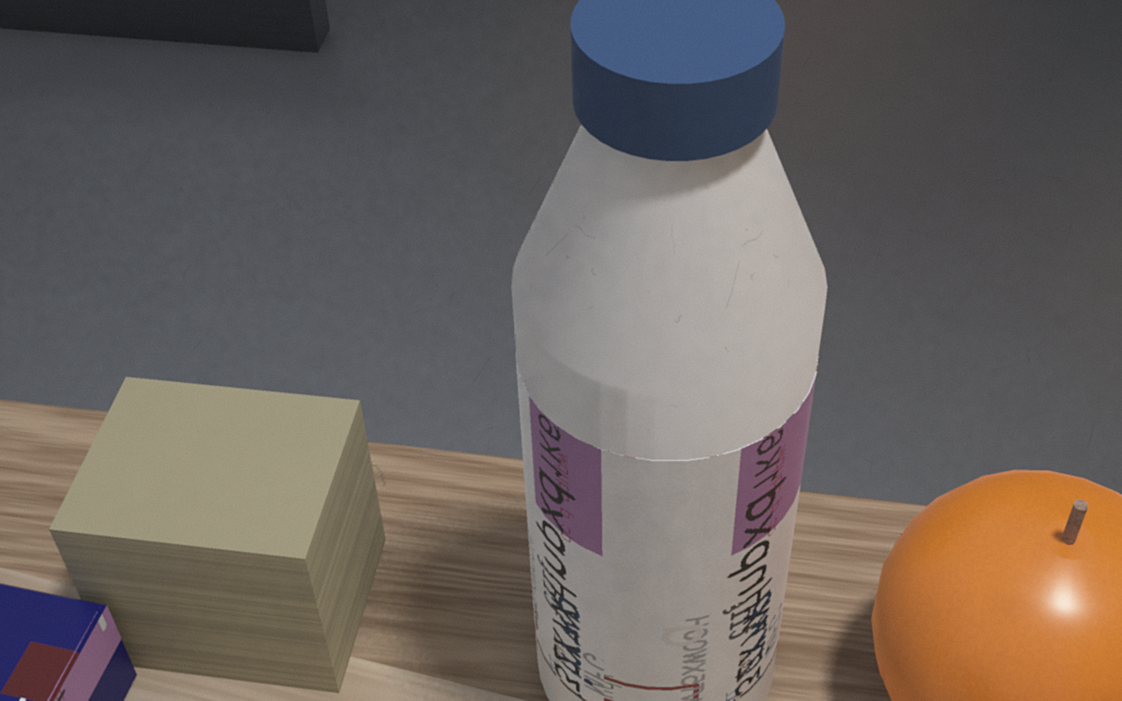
Question: With the bottle seen at 666,360 as zero, what's the depth of the block seen at 227,531 in metres? Just the number.
Answer: 0.065

Question: Which one is more distant from the lens: the point at 515,420 or the point at 349,590?
Answer: point at 515,420

Question: Compute the depth of the point at 414,676 in camera coordinates. (Unit: metres) Just the number.
Answer: 0.316

Question: how far behind the point at 1090,502, depth-wise, is the point at 284,336 in metres? Just the number.
Answer: 1.247

Question: What's the spatial distance between the bottle seen at 666,360 and the point at 284,336 in metres? Just the number.
Answer: 1.337

Question: How far does the camera sit from the point at 46,477 in metres? Just the number.
Answer: 0.361

Question: Give me the depth of the point at 674,498. (Unit: metres) Just the number.
Answer: 0.239

Question: Not the pixel distance, the real one: how far is the block seen at 227,531 from the point at 349,590 in metres? Just the number.
Answer: 0.039

